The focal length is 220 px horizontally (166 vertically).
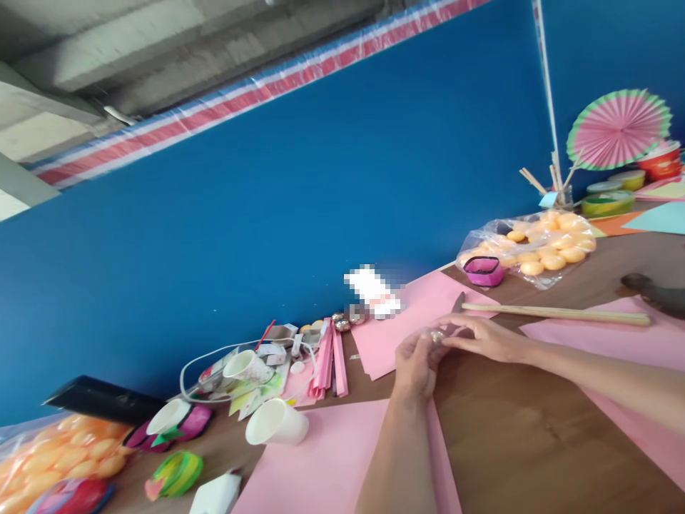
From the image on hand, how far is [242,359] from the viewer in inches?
19.97

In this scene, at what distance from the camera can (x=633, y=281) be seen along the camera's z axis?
0.976ft

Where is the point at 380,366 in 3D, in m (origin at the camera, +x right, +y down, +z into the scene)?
(0.073, 0.276, 0.413)

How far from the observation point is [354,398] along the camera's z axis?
0.38m

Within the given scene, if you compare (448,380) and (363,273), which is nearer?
(448,380)

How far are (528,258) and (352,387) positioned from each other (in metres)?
0.49

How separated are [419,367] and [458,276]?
1.041 feet

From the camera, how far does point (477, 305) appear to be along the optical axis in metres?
0.41

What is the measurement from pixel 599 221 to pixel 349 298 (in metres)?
0.64

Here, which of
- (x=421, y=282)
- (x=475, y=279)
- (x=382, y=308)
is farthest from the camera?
(x=421, y=282)

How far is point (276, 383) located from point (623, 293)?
0.68m

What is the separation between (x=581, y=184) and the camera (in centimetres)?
52.7

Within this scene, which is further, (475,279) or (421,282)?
(421,282)

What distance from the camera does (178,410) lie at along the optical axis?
47.3cm

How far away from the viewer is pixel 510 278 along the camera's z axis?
0.45m

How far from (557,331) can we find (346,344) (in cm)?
39.6

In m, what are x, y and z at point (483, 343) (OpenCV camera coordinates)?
(0.201, 0.164, 0.296)

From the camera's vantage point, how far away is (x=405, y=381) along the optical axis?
0.31 meters

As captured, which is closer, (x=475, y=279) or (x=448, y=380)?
(x=448, y=380)

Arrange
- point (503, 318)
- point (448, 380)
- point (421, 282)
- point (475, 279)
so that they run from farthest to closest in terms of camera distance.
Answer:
point (421, 282)
point (475, 279)
point (503, 318)
point (448, 380)

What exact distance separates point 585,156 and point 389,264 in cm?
58.0

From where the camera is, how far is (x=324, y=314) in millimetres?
596

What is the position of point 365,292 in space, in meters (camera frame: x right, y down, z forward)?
(0.058, 0.114, 0.531)
